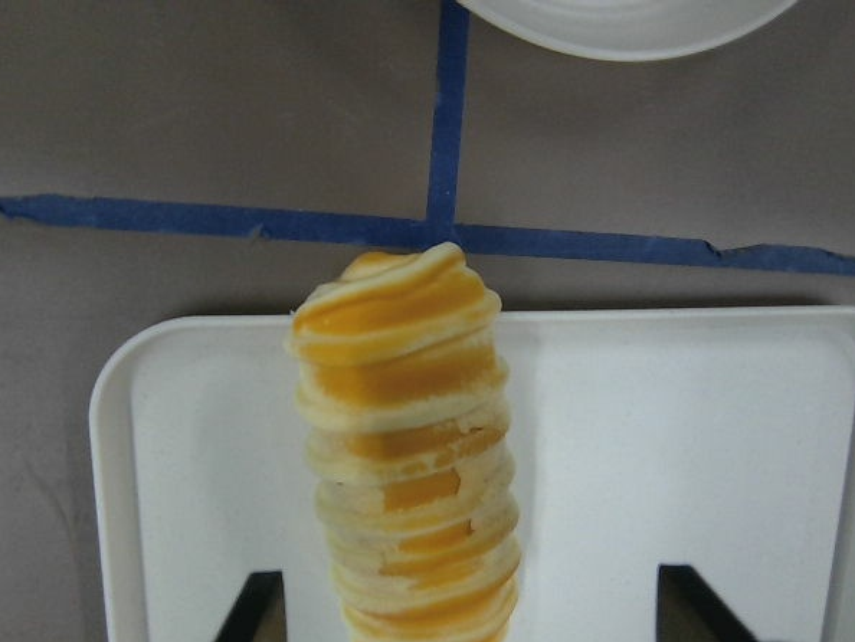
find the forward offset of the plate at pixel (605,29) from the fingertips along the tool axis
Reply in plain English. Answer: 7.4 centimetres or so.
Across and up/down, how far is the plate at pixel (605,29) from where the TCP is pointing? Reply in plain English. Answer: 4.9 centimetres right and 15.3 centimetres up in the gripper frame.
